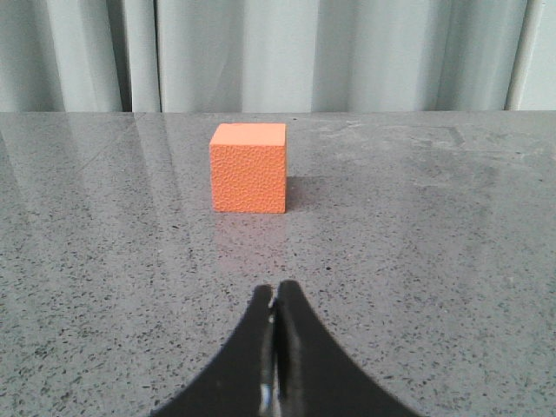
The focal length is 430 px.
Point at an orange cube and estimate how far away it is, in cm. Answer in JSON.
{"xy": [248, 151], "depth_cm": 33.1}
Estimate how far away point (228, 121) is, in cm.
61.0
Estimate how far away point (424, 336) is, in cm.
22.6
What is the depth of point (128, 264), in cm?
28.7
